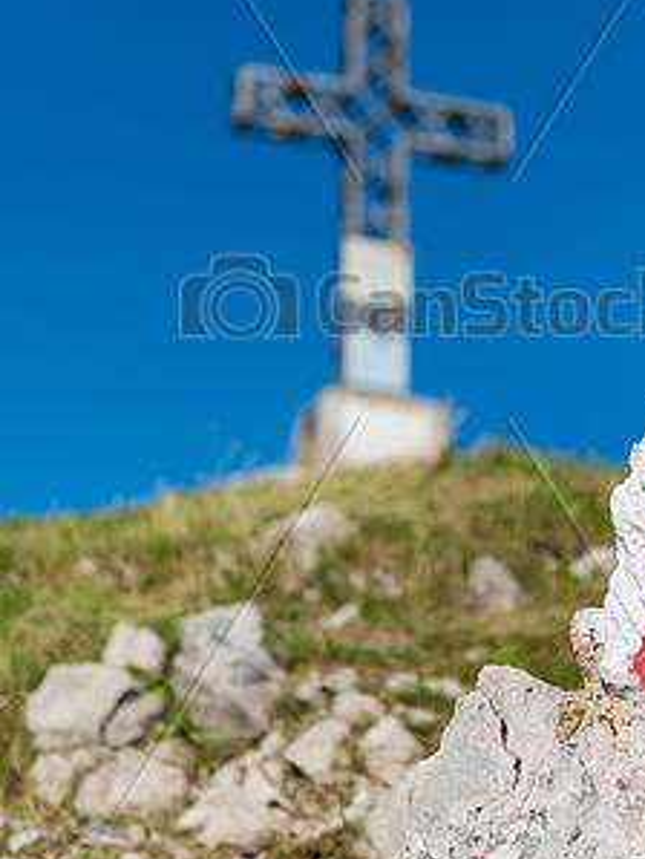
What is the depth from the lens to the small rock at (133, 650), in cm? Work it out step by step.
Edge pixels: (105, 643), (166, 655)
Real span parallel to the image plane ≈ 31.8 cm
Span in pixels = √((166 − 105)² + (655 − 643)²) = 62 px
Focal length ≈ 1250 px
Distance from the camera = focal length × real span ÷ span in pixels = 1250 × 31.8 ÷ 62 = 641.1 cm
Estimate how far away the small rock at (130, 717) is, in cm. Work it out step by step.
Edge pixels: (157, 692), (112, 748)
Real span parallel to the image plane ≈ 35.5 cm
Span in pixels = √((157 − 112)² + (748 − 692)²) = 72 px
Distance from the camera = focal length × real span ÷ span in pixels = 1250 × 35.5 ÷ 72 = 616.3 cm
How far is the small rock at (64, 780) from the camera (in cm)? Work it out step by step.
Edge pixels: (33, 760), (103, 759)
Real span parallel to the image plane ≈ 32.1 cm
Span in pixels = √((103 − 33)² + (760 − 759)²) = 70 px
Distance from the camera = focal length × real span ÷ span in pixels = 1250 × 32.1 ÷ 70 = 573.2 cm
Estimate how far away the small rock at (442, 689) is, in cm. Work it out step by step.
Edge pixels: (424, 680), (463, 694)
Real span parallel to the image plane ≈ 20.3 cm
Span in pixels = √((463 − 424)² + (694 − 680)²) = 41 px
Distance from the camera = focal length × real span ÷ span in pixels = 1250 × 20.3 ÷ 41 = 618.9 cm
